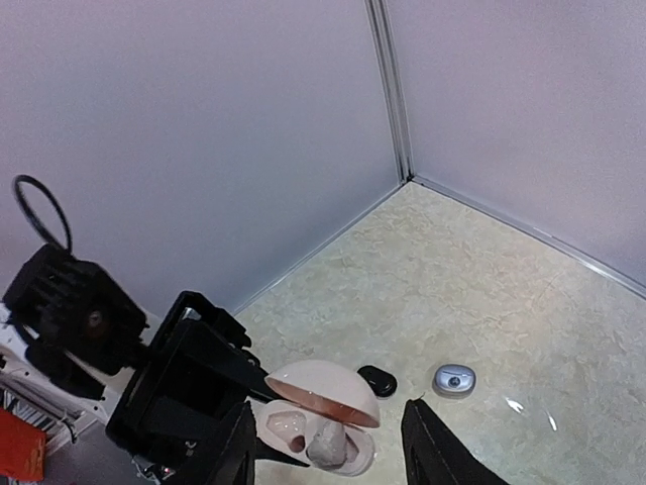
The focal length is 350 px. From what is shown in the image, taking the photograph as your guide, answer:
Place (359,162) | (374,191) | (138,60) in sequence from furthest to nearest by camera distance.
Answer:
1. (374,191)
2. (359,162)
3. (138,60)

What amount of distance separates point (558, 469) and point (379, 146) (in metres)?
0.744

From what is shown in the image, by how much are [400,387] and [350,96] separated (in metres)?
0.571

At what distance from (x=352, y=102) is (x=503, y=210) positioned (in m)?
0.404

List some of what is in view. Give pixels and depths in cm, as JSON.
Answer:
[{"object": "earbud", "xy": [329, 445], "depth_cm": 10.6}, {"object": "case", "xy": [321, 396], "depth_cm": 11.2}]

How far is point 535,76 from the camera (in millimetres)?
450

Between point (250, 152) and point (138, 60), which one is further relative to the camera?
point (250, 152)

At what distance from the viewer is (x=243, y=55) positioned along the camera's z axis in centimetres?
51.2

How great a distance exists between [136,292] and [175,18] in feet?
1.545

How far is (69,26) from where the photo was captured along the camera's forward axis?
1.058 feet

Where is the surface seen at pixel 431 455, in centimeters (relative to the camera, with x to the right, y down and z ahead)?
(2.4, 4.8, 6.5)

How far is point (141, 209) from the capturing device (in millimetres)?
515

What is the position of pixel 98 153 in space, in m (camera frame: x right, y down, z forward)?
(-0.342, -0.133, 0.433)

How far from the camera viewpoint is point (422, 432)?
72 millimetres

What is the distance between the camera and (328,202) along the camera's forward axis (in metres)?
0.770

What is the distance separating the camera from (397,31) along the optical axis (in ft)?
2.038

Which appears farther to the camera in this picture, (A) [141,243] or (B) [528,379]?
(A) [141,243]

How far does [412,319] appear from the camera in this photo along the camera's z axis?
0.565 m
